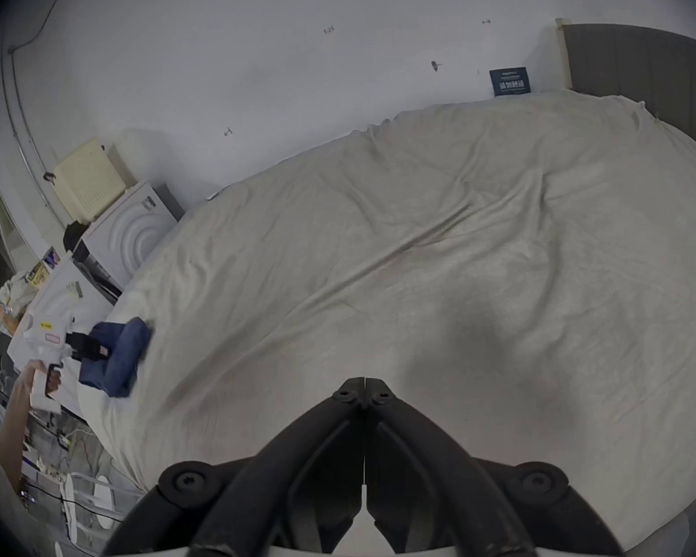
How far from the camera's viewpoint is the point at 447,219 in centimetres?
29.4

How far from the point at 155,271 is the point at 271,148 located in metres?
0.750

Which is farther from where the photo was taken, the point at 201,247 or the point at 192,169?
the point at 192,169

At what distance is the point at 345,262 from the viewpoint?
0.323 meters

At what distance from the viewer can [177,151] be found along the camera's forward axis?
3.586 ft

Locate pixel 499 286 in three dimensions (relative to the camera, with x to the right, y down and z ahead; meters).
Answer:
(0.146, 0.009, 0.214)

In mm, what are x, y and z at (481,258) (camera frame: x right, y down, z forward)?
(142, -21, 243)

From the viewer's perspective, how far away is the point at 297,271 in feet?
1.159

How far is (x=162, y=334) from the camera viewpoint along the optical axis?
401 millimetres

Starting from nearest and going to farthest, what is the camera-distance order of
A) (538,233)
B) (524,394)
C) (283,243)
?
1. (524,394)
2. (538,233)
3. (283,243)

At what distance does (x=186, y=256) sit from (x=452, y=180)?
0.696 metres

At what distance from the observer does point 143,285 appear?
0.675 metres

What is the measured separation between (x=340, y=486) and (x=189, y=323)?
42.1cm

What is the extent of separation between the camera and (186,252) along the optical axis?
2.144 feet

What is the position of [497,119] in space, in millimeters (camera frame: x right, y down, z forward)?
(376, -404, 476)

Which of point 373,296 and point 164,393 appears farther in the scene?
point 164,393

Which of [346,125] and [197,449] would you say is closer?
[197,449]

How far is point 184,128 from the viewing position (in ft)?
3.256

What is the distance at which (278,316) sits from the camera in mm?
306

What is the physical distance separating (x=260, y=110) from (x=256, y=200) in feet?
1.946

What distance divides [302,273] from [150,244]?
127.9 cm

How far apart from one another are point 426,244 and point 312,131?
954mm

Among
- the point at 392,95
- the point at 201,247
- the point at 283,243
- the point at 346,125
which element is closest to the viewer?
the point at 283,243
